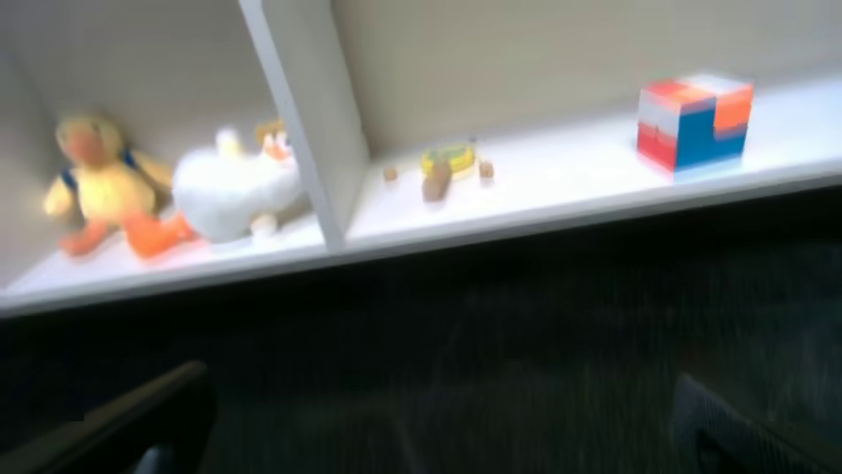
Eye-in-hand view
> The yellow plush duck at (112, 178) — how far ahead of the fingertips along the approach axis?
31.7 centimetres
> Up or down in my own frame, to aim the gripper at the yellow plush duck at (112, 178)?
Down
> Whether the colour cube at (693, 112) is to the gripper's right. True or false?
True
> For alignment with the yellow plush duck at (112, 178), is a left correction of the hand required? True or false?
True
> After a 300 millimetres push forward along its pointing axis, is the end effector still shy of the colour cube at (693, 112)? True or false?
False
